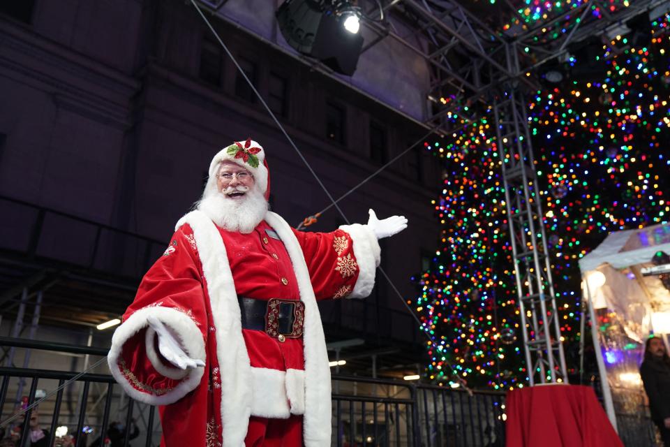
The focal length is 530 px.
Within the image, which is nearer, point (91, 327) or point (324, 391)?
point (324, 391)

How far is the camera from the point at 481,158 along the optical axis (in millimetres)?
11445

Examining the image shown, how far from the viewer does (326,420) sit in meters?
2.05

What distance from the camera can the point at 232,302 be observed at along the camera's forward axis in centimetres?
200

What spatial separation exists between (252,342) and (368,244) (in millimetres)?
910

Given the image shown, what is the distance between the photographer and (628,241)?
245 inches

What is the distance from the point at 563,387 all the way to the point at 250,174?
3238mm

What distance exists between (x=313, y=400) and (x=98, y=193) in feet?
27.1

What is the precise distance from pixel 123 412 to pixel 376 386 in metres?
5.63

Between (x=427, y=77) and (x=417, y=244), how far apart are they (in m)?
4.34

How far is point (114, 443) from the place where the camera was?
26.8 ft

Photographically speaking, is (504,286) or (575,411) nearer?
(575,411)

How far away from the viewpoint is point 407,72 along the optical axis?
11.9 metres

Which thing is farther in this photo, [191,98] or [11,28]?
[191,98]

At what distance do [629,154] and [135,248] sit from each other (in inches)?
331

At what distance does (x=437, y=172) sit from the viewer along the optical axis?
15477 mm

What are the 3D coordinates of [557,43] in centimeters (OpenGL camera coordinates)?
(370, 298, -873)

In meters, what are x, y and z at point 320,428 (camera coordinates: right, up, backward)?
(-0.05, -0.79, -2.02)

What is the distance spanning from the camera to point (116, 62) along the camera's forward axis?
10.1 meters

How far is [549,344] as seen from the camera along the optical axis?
7.38 meters

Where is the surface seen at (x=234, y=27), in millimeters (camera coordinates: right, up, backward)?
(-2189, 4250, -11422)

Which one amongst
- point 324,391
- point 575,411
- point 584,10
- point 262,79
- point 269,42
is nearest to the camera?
point 324,391

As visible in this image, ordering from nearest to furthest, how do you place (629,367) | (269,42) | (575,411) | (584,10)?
1. (575,411)
2. (629,367)
3. (584,10)
4. (269,42)
